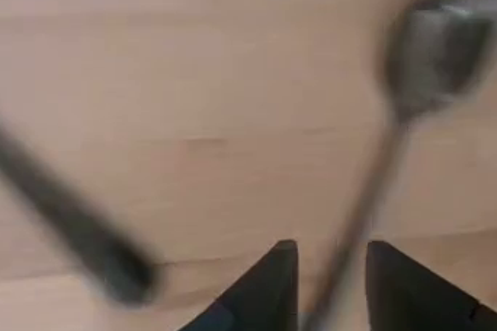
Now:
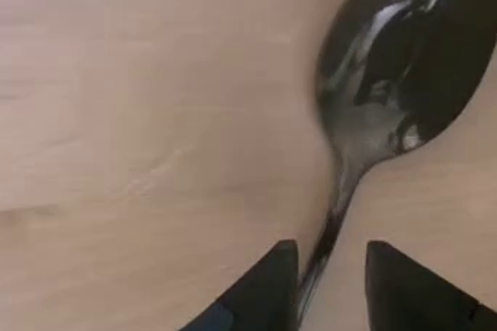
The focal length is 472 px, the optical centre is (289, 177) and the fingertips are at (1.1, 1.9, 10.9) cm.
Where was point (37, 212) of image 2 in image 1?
[211, 141]
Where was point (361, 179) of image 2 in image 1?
[412, 127]
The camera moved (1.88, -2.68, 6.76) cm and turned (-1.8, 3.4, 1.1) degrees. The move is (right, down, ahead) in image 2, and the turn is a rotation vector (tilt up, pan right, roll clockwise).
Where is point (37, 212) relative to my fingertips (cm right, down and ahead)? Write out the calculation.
Same point in image 1: (211, 141)
Lens distortion: small
With the camera's turn undone = (211, 141) rotated by (1.8, -3.4, -1.1) degrees = (181, 127)
Parallax in x = 181 - 37 = 144 px
Pixels from centre = 181 - 289 = -108 px
Depth = (focal length * move right - pixels from centre * move ahead) / parallax = (472 * 1.88 - (-108) * 6.76) / 144 = (887.36 - (-730.08)) / 144 = 1617.44 / 144 = 11.2 cm
Right of the camera = (x - centre x) * depth / focal length = (37 - 289) * 11.2 / 472 = -6.0 cm
Down from the camera = (y - centre y) * depth / focal length = (212 - 177) * 11.2 / 472 = 0.8 cm
From the fingertips = (right, down, depth) - fingertips = (-6.0, 0.8, 11.2) - (1.1, 1.9, 10.9) = (-7.1, -1.1, 0.3) cm
Between the fingers? no
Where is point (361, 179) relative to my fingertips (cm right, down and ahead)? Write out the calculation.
Same point in image 1: (412, 127)
Lens distortion: small
With the camera's turn undone = (412, 127) rotated by (1.8, -3.4, -1.1) degrees = (382, 111)
Parallax in y = 111 - 179 = -68 px
Pixels from centre = 111 - 177 = -66 px
Depth = (focal length * move down - pixels from centre * move ahead) / parallax = (472 * (-2.68) - (-66) * 6.76) / (-68) = (-1264.96 - (-446.16)) / (-68) = -818.8 / (-68) = 12.0 cm
Right of the camera = (x - centre x) * depth / focal length = (361 - 289) * 12.0 / 472 = 1.8 cm
Down from the camera = (y - centre y) * depth / focal length = (179 - 177) * 12.0 / 472 = 0.1 cm
From the fingertips = (right, down, depth) - fingertips = (1.8, 0.1, 12.0) - (1.1, 1.9, 10.9) = (0.7, -1.8, 1.1) cm
Between the fingers? no
